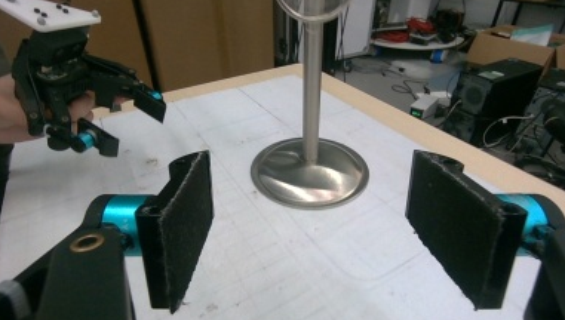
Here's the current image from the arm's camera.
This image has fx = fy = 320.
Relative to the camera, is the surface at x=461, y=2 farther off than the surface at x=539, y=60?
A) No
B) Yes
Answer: B
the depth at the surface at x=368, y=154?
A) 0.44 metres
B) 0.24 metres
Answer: A
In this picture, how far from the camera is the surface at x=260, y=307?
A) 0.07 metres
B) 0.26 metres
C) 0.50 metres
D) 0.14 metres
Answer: B
